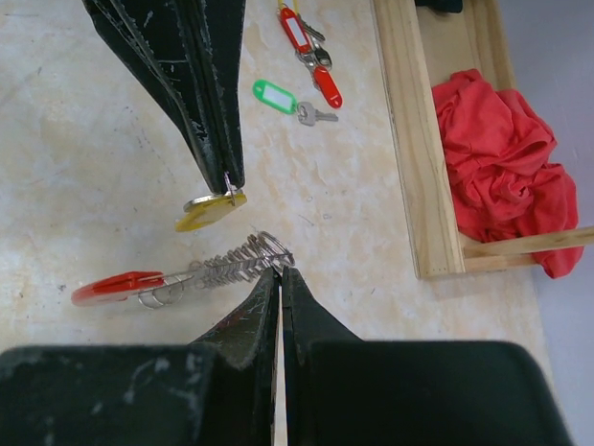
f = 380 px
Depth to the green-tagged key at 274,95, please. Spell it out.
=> thirty-six centimetres
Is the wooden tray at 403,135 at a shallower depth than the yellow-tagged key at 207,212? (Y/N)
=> N
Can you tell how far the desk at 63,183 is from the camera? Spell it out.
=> twenty-five centimetres
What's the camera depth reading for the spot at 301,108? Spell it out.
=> thirty-eight centimetres
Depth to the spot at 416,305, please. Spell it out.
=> forty-two centimetres
